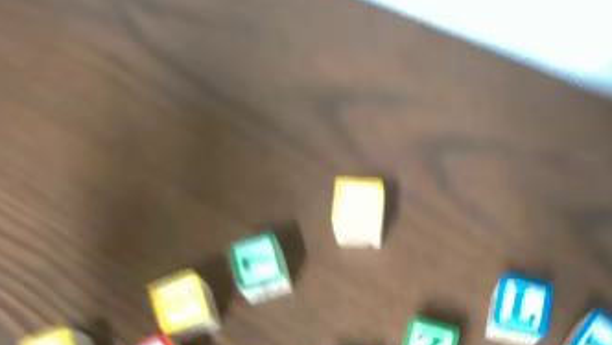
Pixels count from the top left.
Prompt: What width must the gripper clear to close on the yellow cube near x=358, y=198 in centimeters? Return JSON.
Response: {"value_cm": 3.2}

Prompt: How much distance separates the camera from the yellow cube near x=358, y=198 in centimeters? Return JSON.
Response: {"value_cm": 37.7}

